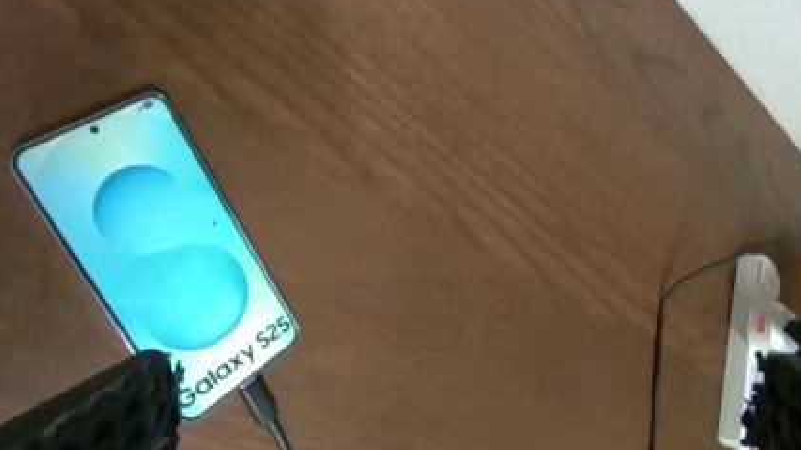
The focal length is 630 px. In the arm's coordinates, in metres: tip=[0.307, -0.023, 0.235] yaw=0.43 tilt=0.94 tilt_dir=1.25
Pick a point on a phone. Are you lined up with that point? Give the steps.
Phone: at (115, 177)
Going straight down, the gripper lands at: (79, 314)
Gap right in the picture: about 0.006 m
Gap up in the picture: about 0.060 m
Picture right, in the arm's axes = (cos(yaw), sin(yaw)) = (cos(0.43), sin(0.43)) = (0.909, 0.417)
Picture up, in the arm's axes = (-sin(yaw), cos(yaw)) = (-0.417, 0.909)
Move = gap right * picture right + gap up * picture up = 0.006 * (0.909, 0.417) + 0.060 * (-0.417, 0.909) = (-0.020, 0.057) m
Goal = tip + move = (0.307, -0.023) + (-0.020, 0.057) = (0.287, 0.034) m
Length of the move = sqrt((-0.020)^2 + 0.057^2) = 0.060 m
Lined up (within 0.02 m)? 0.060 >= 0.02, so no
